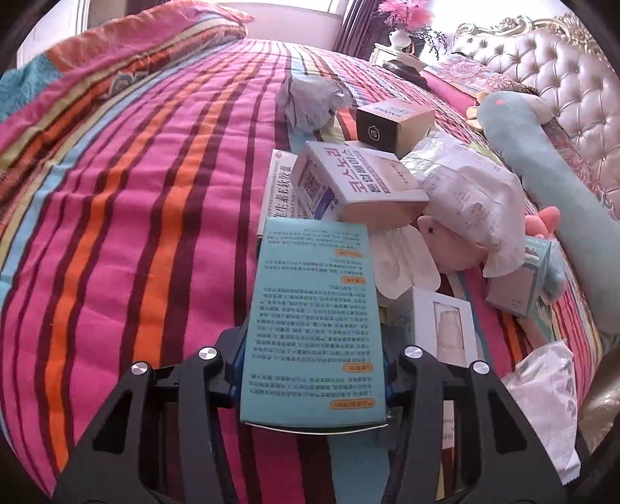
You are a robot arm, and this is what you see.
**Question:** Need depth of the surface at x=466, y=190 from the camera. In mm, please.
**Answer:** 132

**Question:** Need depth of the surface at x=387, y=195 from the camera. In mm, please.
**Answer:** 120

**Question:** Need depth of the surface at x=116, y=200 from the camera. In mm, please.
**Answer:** 132

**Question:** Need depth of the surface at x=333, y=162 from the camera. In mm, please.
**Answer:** 116

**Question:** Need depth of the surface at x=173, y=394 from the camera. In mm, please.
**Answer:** 62

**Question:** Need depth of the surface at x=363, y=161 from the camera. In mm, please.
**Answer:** 129

